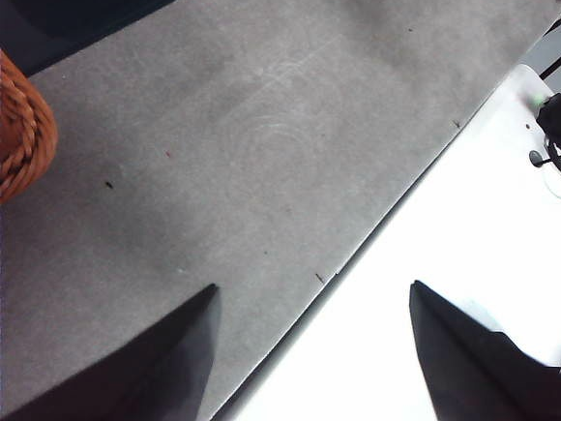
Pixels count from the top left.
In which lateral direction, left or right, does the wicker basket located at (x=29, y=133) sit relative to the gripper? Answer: Left
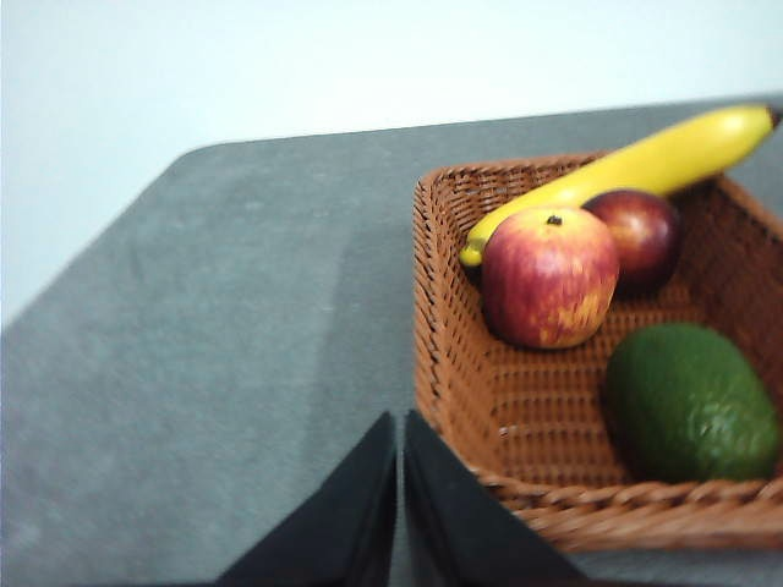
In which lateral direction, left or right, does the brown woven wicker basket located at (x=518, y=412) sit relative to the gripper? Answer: Right
